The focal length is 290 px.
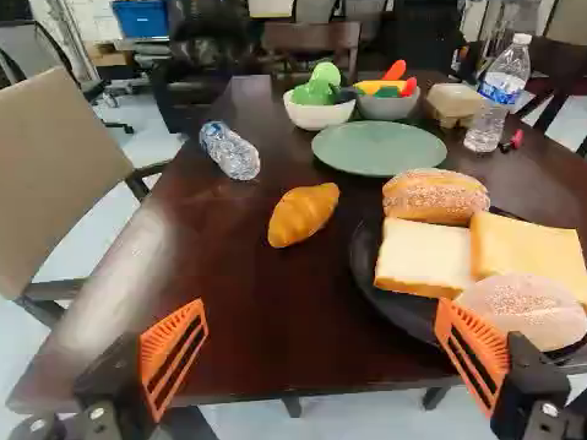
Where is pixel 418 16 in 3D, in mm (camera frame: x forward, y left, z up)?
(2732, -1146, 1852)

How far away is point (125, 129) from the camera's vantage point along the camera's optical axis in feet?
9.638

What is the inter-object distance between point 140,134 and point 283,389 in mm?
3152

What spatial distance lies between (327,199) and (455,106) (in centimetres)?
45.4

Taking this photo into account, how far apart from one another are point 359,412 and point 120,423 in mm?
892

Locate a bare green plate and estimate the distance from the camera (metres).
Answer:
(380, 148), 0.570 metres

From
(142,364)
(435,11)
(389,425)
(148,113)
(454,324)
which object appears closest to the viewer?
(142,364)

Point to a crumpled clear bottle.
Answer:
(231,151)

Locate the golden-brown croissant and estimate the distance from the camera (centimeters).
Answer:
[303, 213], 35.9 centimeters

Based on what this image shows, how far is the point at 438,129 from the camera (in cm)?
65.5

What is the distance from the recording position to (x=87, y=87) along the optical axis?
8.294 ft

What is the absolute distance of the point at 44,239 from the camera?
0.598 meters

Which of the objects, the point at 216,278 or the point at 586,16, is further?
the point at 586,16

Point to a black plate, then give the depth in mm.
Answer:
(373,291), 288 mm

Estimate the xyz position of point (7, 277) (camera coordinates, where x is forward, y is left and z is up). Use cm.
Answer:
(53.7, 49.3, -10.2)

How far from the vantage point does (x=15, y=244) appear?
547 millimetres

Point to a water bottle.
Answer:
(501, 97)

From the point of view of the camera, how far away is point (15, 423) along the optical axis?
2.844 ft

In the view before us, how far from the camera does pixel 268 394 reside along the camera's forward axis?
22.3cm

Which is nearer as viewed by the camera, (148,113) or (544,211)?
(544,211)

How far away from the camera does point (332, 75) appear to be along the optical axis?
2.281 feet

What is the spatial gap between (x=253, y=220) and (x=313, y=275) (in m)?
0.134
